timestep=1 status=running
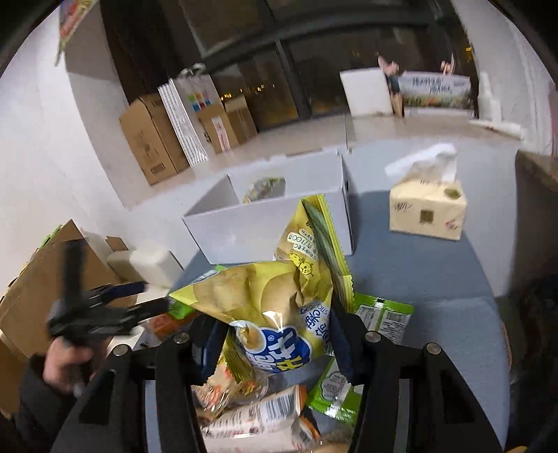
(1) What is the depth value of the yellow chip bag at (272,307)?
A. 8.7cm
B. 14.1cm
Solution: A. 8.7cm
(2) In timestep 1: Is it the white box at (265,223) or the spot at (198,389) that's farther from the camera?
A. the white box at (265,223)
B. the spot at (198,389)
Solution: A. the white box at (265,223)
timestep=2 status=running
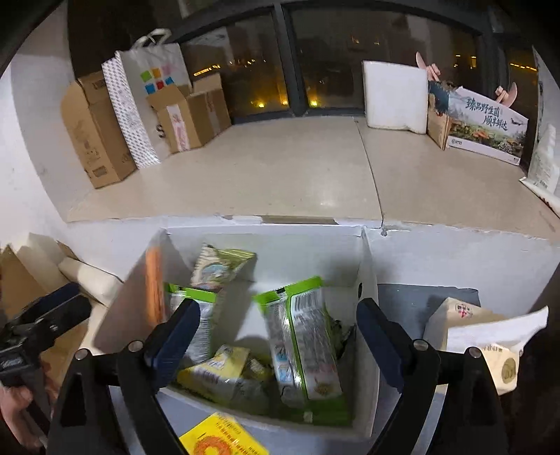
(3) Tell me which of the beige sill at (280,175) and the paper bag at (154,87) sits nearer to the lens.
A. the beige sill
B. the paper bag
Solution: A. the beige sill
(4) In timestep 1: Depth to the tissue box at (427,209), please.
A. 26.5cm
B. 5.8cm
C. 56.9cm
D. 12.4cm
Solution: A. 26.5cm
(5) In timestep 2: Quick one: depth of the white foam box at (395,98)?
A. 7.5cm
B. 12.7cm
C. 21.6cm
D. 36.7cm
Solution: D. 36.7cm
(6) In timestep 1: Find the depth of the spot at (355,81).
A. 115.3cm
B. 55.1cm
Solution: B. 55.1cm
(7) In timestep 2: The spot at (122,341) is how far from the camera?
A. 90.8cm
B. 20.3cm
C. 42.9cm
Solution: B. 20.3cm
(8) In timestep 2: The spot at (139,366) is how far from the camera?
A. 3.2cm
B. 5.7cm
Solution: B. 5.7cm
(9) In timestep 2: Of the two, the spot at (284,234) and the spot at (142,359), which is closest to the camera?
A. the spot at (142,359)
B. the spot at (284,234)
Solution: A. the spot at (142,359)
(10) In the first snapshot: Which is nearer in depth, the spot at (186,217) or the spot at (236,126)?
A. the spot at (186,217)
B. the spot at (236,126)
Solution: A. the spot at (186,217)
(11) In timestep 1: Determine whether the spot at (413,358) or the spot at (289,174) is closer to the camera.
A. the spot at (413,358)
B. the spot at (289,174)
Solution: A. the spot at (413,358)
